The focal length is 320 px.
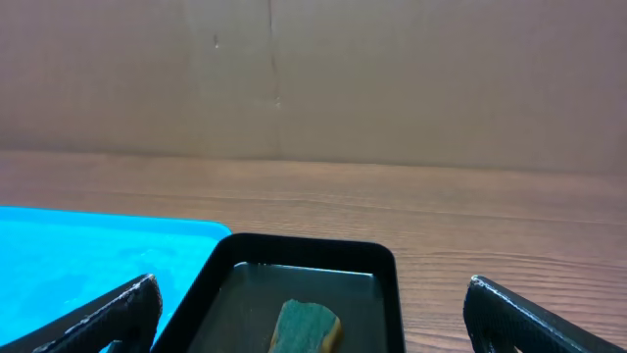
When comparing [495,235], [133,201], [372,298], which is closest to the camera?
[372,298]

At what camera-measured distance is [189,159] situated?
0.68m

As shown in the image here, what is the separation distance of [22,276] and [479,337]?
47.6 centimetres

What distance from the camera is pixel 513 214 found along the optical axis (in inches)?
18.17

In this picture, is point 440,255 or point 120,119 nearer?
point 440,255

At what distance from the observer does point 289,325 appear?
0.27 meters

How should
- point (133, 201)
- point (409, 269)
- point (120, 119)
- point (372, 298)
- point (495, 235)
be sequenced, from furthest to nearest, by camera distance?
point (120, 119) > point (133, 201) > point (495, 235) > point (409, 269) > point (372, 298)

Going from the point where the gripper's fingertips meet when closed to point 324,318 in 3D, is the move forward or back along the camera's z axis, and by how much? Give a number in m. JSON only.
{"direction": "forward", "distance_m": 0.175}

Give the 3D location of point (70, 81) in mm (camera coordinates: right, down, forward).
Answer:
(-493, -191, 645)

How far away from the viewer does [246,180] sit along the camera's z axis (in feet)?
1.91

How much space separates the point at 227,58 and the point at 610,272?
2.052ft

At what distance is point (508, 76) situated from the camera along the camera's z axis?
1.726 ft

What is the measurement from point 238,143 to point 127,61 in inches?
10.26

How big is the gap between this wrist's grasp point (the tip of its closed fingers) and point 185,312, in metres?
0.23

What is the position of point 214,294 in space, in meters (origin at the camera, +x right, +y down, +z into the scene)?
(-0.099, 0.123, 0.326)

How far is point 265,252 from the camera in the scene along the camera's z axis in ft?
1.19

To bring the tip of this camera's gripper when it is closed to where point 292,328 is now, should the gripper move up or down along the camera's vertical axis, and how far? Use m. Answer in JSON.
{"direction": "down", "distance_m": 0.092}

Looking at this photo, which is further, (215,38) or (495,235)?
(215,38)

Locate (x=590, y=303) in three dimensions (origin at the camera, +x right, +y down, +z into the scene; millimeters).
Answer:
(277, 127, 313)

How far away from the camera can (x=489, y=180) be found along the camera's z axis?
55.9cm

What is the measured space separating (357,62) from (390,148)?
0.566ft

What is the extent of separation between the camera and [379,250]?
33.5 centimetres

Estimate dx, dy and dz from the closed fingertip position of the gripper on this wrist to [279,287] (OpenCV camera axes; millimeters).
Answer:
(-33, 85, 244)

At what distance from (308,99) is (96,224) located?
1.291ft

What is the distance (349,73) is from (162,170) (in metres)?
0.41

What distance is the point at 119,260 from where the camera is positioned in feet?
1.26

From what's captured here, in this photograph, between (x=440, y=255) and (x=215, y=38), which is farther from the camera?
(x=215, y=38)
